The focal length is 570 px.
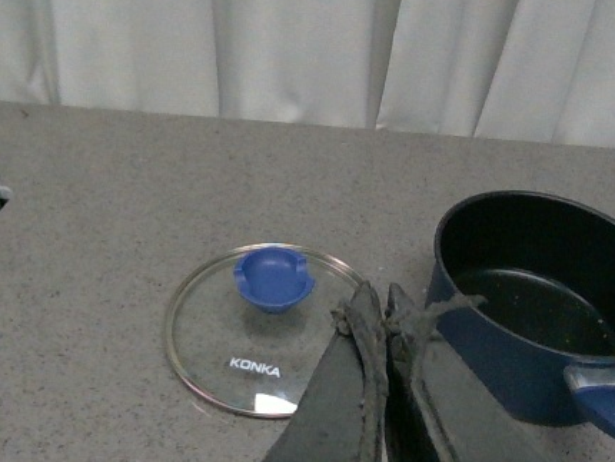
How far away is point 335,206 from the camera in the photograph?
582 millimetres

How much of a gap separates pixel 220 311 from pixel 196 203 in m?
0.151

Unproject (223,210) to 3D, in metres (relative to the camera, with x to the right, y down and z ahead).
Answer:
(-0.082, -0.020, 0.567)

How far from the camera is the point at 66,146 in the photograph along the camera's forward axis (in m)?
0.648

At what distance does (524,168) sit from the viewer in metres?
0.664

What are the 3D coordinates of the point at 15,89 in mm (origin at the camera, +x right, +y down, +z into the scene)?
(-367, -178, 711)

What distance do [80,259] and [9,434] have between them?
168mm

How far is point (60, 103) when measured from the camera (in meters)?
0.725

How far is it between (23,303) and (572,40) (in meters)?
0.613

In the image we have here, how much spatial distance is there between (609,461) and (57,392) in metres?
0.374

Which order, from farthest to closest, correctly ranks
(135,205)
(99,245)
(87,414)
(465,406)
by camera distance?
1. (135,205)
2. (99,245)
3. (87,414)
4. (465,406)

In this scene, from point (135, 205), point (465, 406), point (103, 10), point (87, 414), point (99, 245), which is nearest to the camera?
point (465, 406)

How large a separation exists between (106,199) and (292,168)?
19.8 centimetres

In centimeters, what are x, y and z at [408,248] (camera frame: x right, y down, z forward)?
(9.5, 1.6, 53.7)

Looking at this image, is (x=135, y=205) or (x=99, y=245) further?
(x=135, y=205)

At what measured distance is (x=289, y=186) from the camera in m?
0.606

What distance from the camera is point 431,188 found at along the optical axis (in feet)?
2.030

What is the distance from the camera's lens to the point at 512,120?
0.698 m

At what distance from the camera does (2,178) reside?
0.594 metres

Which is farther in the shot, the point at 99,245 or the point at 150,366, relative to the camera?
the point at 99,245

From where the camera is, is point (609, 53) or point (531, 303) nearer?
point (531, 303)

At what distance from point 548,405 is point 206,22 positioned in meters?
0.519

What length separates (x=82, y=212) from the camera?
55.7 cm
